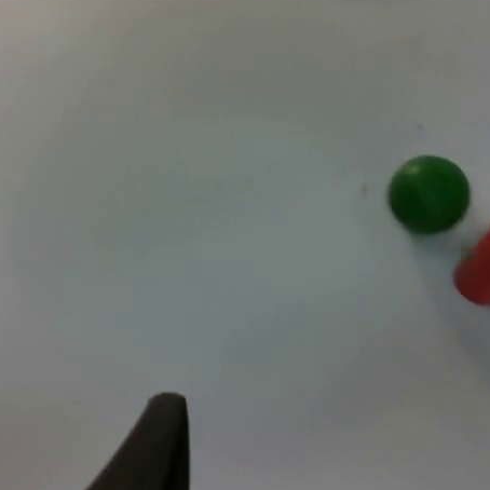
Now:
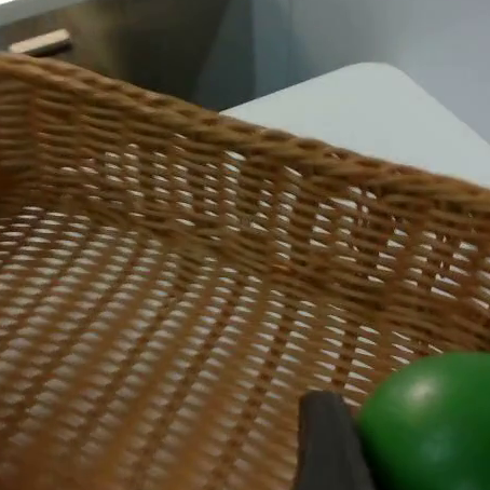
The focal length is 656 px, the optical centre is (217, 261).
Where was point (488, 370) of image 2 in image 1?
moved
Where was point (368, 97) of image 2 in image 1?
out of view
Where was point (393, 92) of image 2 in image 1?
out of view
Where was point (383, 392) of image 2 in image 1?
moved
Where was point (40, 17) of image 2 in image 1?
out of view
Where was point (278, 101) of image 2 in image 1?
out of view
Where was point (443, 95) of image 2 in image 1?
out of view
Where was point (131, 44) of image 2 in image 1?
out of view
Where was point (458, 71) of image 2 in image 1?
out of view
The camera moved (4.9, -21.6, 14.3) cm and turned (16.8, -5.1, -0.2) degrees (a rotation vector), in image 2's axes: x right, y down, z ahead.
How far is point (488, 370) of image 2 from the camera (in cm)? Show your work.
In image 1: it moved, so can't triangulate
Depth ≈ 11.5 cm
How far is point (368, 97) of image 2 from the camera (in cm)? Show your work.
In image 1: out of view, so can't triangulate
Depth ≈ 61.2 cm
